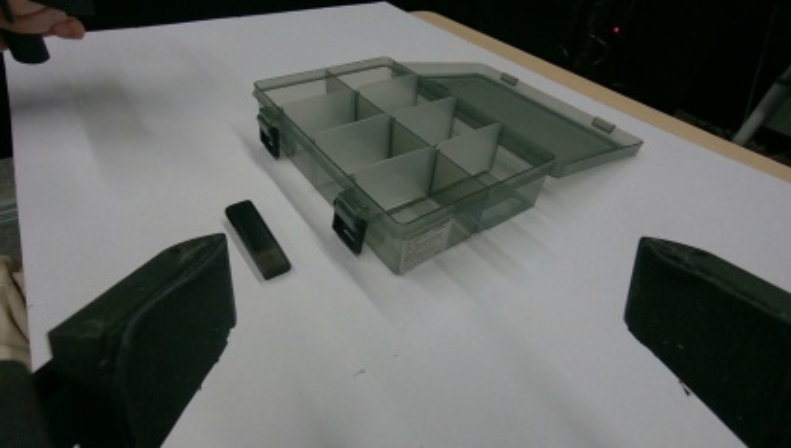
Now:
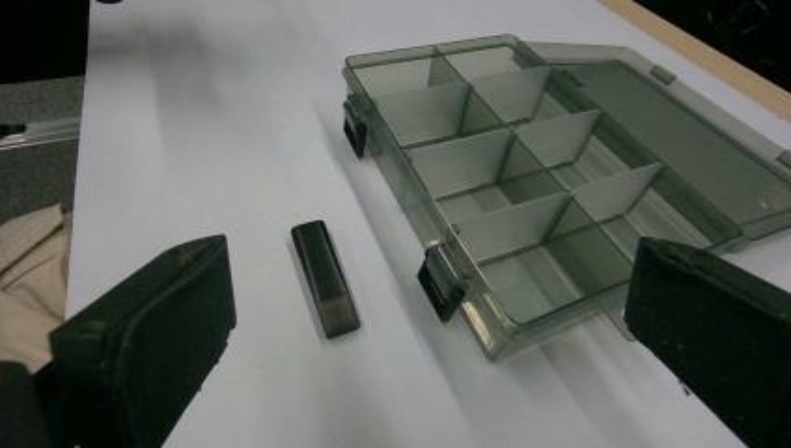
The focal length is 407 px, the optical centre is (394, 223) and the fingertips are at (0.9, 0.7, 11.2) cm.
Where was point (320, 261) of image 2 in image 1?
[252, 227]
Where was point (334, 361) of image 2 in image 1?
[273, 294]
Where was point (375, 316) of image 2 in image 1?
[303, 261]
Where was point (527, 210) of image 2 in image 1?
[405, 162]
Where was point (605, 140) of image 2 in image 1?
[466, 121]
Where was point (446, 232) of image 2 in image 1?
[346, 181]
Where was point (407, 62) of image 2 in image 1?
[306, 83]
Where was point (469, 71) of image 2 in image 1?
[355, 83]
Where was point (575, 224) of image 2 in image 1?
[450, 179]
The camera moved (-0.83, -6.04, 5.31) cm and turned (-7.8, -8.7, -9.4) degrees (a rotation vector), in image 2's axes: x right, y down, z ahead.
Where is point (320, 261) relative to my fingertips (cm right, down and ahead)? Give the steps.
Match in image 1: (252, 227)
Lens distortion: small
Corrected for the turn = (252, 227) rotated by (7.8, 8.7, 9.4) degrees = (323, 155)
Shift in y = 155 - 261 = -106 px
Pixels from centre = 155 - 223 = -68 px
Depth = (focal length * move down - pixels from centre * move ahead) / shift = (407 * (-6.04) - (-68) * 5.31) / (-106) = (-2458.28 - (-361.08)) / (-106) = -2097.2 / (-106) = 19.8 cm
Right of the camera = (x - centre x) * depth / focal length = (320 - 394) * 19.8 / 407 = -3.6 cm
Down from the camera = (y - centre y) * depth / focal length = (261 - 223) * 19.8 / 407 = 1.8 cm
From the fingertips = (right, down, depth) - fingertips = (-3.6, 1.8, 19.8) - (0.9, 0.7, 11.2) = (-4.5, 1.1, 8.6) cm
Would the fingertips close on that exact spot? no
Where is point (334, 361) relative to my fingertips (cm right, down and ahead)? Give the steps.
Match in image 1: (273, 294)
Lens distortion: small
Corrected for the turn = (273, 294) rotated by (7.8, 8.7, 9.4) degrees = (334, 222)
Shift in y = 222 - 361 = -139 px
Pixels from centre = 222 - 223 = -1 px
Depth = (focal length * move down - pixels from centre * move ahead) / shift = (407 * (-6.04) - (-1) * 5.31) / (-139) = (-2458.28 - (-5.31)) / (-139) = -2452.97 / (-139) = 17.6 cm
Right of the camera = (x - centre x) * depth / focal length = (334 - 394) * 17.6 / 407 = -2.6 cm
Down from the camera = (y - centre y) * depth / focal length = (361 - 223) * 17.6 / 407 = 6.0 cm
From the fingertips = (right, down, depth) - fingertips = (-2.6, 6.0, 17.6) - (0.9, 0.7, 11.2) = (-3.5, 5.3, 6.4) cm
Would the fingertips close on that exact spot? no
